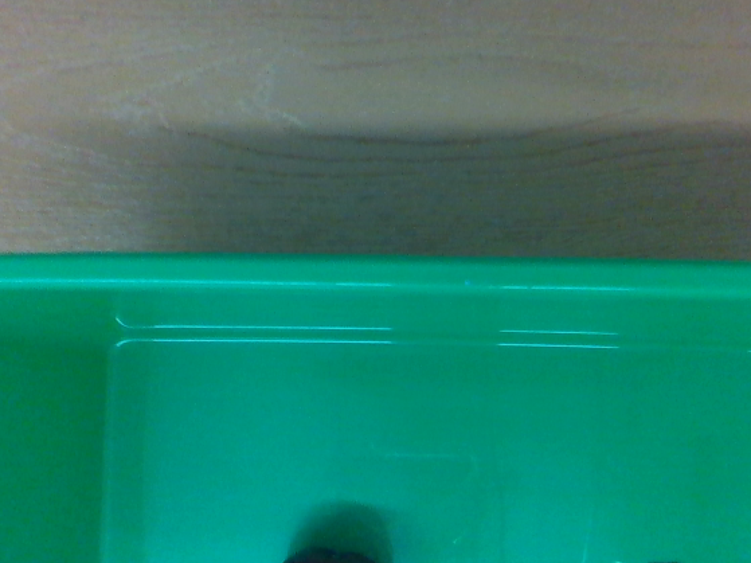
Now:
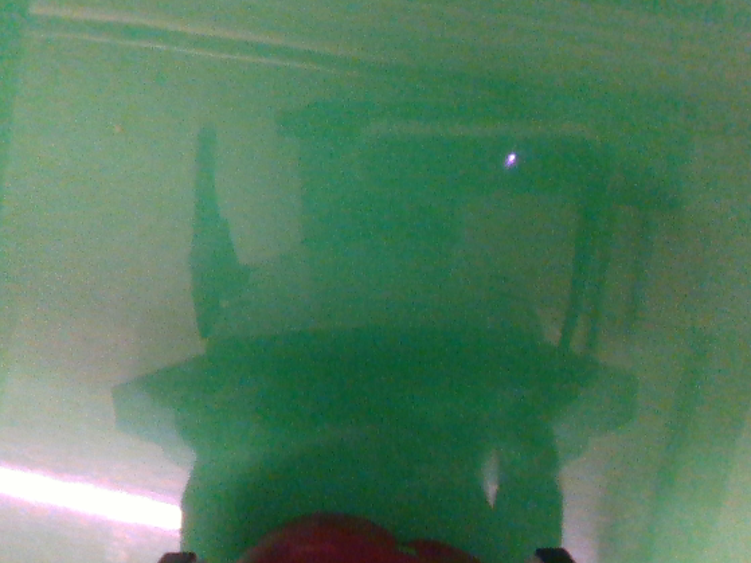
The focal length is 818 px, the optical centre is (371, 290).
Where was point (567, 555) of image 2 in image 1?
on the gripper
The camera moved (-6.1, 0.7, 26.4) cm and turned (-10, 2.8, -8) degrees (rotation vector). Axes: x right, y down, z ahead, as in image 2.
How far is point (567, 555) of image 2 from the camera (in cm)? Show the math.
In image 1: it moves with the camera, so can't triangulate
Estimated depth ≈ 14.1 cm
